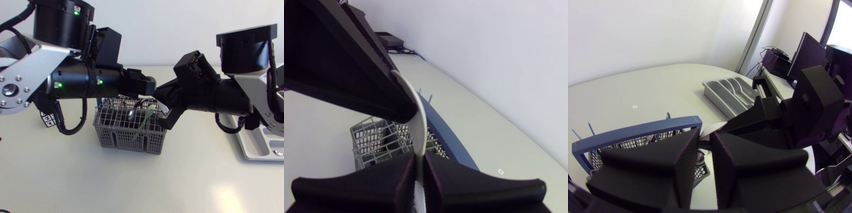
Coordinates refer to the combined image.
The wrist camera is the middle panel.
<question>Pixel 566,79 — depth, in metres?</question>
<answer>0.463 metres</answer>
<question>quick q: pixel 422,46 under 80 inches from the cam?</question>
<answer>yes</answer>
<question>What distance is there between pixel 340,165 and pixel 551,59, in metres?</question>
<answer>0.711 metres</answer>
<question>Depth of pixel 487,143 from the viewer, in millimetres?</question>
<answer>514 millimetres</answer>
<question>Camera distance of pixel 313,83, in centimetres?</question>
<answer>6.6 centimetres</answer>
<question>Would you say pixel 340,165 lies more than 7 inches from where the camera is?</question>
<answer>yes</answer>
